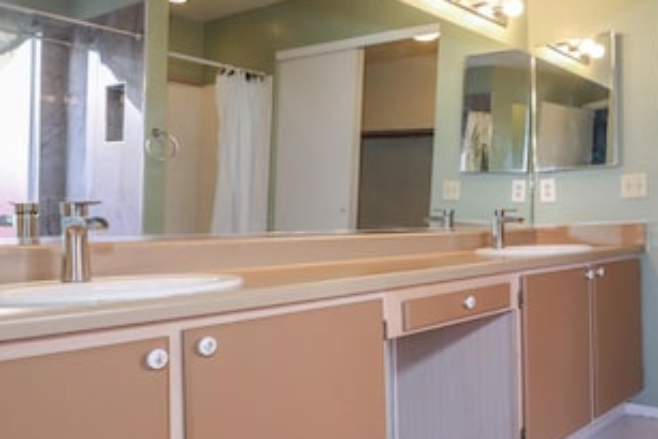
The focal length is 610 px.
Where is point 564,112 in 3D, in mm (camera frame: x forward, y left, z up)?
(2777, -1141, 517)

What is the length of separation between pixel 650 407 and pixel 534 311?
3.61ft

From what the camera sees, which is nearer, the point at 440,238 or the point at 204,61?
the point at 204,61

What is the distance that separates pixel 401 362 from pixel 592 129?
4.70 feet

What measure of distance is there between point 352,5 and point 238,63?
0.52 meters

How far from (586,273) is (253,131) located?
1.28 m

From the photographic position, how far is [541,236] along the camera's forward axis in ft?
9.00

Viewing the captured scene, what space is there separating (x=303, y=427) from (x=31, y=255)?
0.66m

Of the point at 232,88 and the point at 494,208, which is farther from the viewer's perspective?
the point at 494,208

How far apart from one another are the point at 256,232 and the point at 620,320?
5.04ft

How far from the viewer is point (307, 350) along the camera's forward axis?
1.27 metres

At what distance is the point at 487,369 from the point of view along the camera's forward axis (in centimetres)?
190

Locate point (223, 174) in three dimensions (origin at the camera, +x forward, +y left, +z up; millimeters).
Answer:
(1828, 272, 123)

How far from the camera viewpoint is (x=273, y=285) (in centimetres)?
128

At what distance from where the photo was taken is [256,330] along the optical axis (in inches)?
47.1

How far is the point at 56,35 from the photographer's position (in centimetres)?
154

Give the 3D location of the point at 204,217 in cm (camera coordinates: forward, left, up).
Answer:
(177, 31, 0)

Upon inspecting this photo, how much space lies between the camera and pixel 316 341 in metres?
1.29

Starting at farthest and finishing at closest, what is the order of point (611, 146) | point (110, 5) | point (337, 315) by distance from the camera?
1. point (611, 146)
2. point (110, 5)
3. point (337, 315)

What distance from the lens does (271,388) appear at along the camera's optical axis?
122 centimetres

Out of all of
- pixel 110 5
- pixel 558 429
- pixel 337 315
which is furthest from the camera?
pixel 558 429

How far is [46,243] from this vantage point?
1473 millimetres
